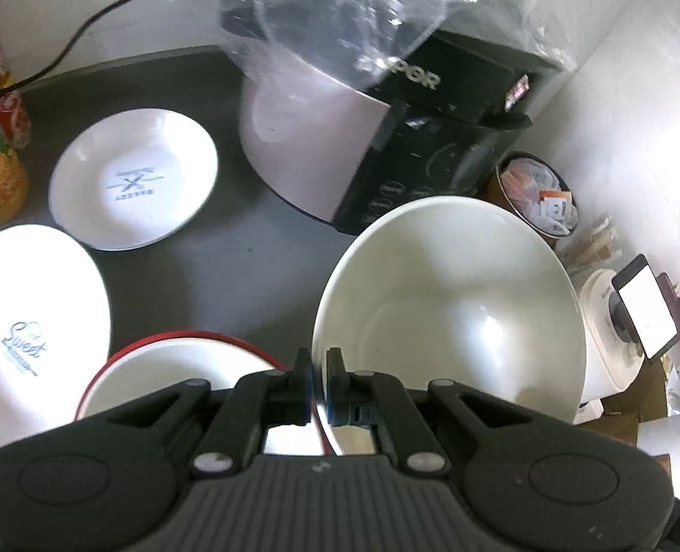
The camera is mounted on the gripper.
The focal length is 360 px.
Looking at this photo, what's the depth of the smaller white plate at (134, 179)? Roughly is fine.
32 centimeters.
How far is the spot at pixel (508, 166) from where the picture was taken? Roughly is fine.
72 centimeters.
Which has the larger depth value, the brown pot at (536, 193) or the red bowl at (186, 336)?
The brown pot.
Estimate how far from the lens the white bowl at (451, 305) is. Roughly is fine.
20 centimeters.
Based on this photo, what's the distance between the white bowl at (451, 305) and the spot at pixel (548, 207)? Roughly is fine.
63 centimeters.
Please tell me the depth of the dark counter at (232, 247) as seen from the camera. Roughly is fine.
33 centimeters.
what is distance of the spot at pixel (75, 304) to the camera
Roughly is fine.
25 centimeters.
Can you tell how far the spot at pixel (548, 207) is from the camera? Roughly is fine.
67 centimeters.
